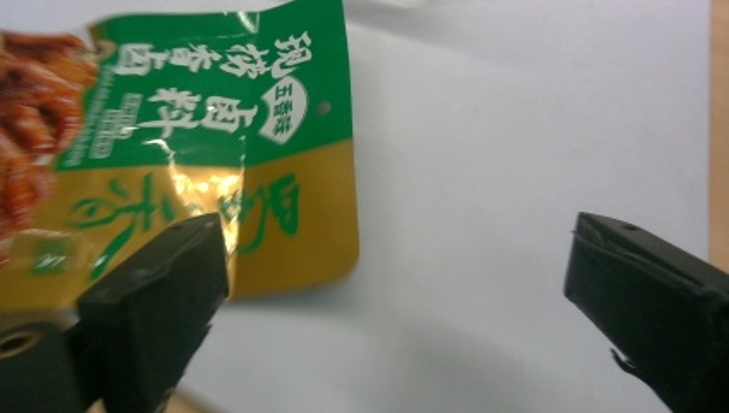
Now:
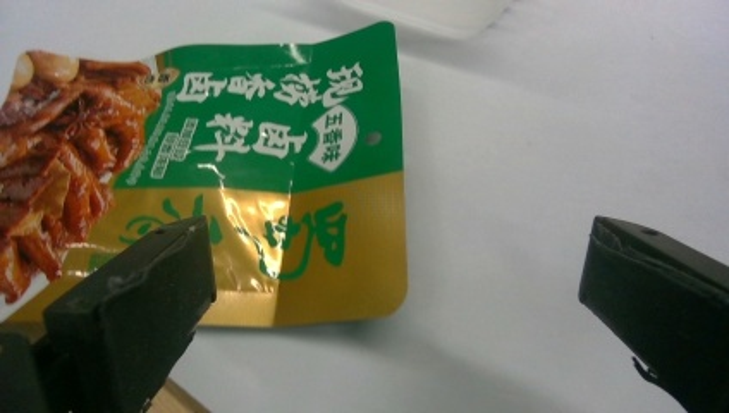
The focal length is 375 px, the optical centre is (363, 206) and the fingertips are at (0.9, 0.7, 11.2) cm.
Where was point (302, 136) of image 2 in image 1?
[252, 109]
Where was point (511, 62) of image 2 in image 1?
[459, 31]
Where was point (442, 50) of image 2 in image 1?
[391, 19]
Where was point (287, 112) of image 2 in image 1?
[236, 85]
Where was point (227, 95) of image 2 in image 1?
[171, 68]
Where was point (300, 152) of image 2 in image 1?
[250, 125]
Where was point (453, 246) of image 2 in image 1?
[404, 212]
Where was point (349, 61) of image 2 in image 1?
[297, 30]
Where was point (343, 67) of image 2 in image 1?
[291, 37]
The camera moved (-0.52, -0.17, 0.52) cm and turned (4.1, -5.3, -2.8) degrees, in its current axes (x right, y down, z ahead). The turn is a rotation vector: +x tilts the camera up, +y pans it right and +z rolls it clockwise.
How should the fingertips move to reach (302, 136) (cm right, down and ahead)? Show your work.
Match in image 1: (252, 109)
Lens distortion: small
With the camera's turn undone = (252, 109) rotated by (-4.1, 5.3, 2.8) degrees = (294, 135)
Disparity in x = 294 - 302 = -8 px, too small to triangulate
Depth ≈ 18.8 cm
Right of the camera = (x - centre x) * depth / focal length = (302 - 363) * 18.8 / 375 = -3.1 cm
Down from the camera = (y - centre y) * depth / focal length = (136 - 206) * 18.8 / 375 = -3.5 cm
Offset = (right, down, depth) - fingertips = (-3.1, -3.5, 18.8) - (0.9, 0.7, 11.2) = (-4.0, -4.2, 7.6) cm
Between the fingers? no
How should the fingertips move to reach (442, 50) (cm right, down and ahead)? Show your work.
Match in image 1: (391, 19)
Lens distortion: small
With the camera's turn undone = (391, 19) rotated by (-4.1, 5.3, 2.8) degrees = (433, 52)
Disparity in x = 433 - 442 = -9 px, too small to triangulate
Depth ≈ 24.5 cm
Right of the camera = (x - centre x) * depth / focal length = (442 - 363) * 24.5 / 375 = 5.2 cm
Down from the camera = (y - centre y) * depth / focal length = (50 - 206) * 24.5 / 375 = -10.2 cm
Offset = (right, down, depth) - fingertips = (5.2, -10.2, 24.5) - (0.9, 0.7, 11.2) = (4.3, -10.9, 13.3) cm
Between the fingers? no
